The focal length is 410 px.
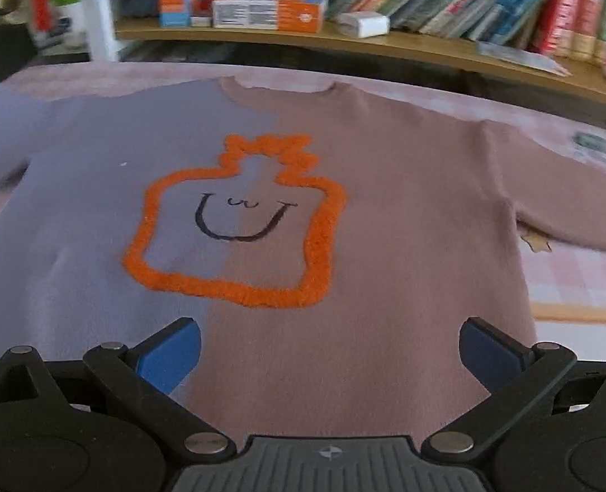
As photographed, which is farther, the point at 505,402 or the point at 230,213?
the point at 230,213

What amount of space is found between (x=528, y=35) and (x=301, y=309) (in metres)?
0.510

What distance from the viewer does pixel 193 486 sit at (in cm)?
4.8

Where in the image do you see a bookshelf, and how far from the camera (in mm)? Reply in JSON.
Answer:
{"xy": [398, 40], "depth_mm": 476}

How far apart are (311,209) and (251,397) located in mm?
140

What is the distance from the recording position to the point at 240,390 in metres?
0.195

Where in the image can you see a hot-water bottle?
(236, 219)

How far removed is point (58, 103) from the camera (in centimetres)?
39.4

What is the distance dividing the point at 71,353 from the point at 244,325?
0.101 metres

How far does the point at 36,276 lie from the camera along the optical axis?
0.783 ft

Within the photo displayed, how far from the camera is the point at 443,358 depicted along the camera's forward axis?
0.678ft

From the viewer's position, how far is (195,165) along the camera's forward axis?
0.322 m

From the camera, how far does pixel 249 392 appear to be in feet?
0.639

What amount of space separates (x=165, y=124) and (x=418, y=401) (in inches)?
12.54

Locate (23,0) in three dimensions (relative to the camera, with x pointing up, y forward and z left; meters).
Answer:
(0.467, 0.577, 0.562)

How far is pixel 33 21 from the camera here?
0.592 metres

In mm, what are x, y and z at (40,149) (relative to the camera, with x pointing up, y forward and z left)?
(89, 341, 257)

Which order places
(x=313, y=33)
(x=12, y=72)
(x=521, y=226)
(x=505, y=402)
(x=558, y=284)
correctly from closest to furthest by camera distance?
(x=505, y=402)
(x=558, y=284)
(x=521, y=226)
(x=313, y=33)
(x=12, y=72)

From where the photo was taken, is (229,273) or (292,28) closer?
(229,273)
